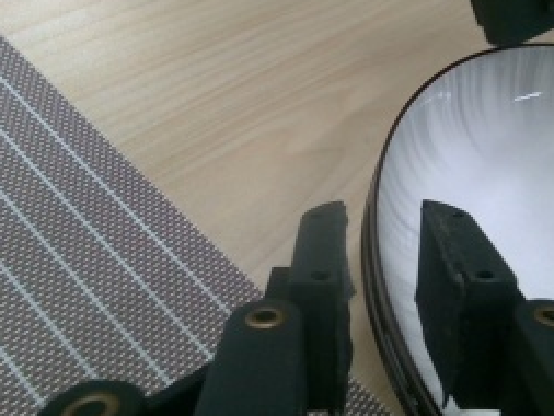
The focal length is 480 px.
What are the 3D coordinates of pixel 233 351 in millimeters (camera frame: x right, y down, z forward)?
(-6, 19, 64)

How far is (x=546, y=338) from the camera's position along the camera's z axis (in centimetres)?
5.9

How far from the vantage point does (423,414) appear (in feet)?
0.32

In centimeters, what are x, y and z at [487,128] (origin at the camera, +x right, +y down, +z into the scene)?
(8.0, -3.1, 17.3)

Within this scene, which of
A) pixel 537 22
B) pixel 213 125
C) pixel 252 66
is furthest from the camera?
pixel 252 66

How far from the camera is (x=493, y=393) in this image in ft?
0.23

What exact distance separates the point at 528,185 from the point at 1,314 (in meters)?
0.18

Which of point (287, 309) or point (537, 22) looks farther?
point (537, 22)

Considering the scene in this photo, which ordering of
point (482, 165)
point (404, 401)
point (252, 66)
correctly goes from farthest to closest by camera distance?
point (252, 66) → point (482, 165) → point (404, 401)

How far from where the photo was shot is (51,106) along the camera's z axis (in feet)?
0.63

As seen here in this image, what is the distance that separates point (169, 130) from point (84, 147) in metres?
0.03

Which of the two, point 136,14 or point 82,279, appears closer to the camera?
point 82,279

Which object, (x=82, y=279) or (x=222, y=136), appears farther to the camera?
(x=222, y=136)

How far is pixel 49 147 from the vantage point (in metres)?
0.18

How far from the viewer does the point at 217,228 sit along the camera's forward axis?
168mm

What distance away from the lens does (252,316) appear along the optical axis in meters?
0.07

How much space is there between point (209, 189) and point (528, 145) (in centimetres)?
12.5

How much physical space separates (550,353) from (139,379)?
0.11 meters

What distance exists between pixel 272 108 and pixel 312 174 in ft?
0.12

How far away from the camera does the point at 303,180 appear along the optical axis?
184 mm

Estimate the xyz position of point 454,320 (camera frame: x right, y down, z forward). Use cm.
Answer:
(2.8, 1.8, 7.1)

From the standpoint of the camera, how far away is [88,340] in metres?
0.14

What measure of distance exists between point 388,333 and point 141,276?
87 mm
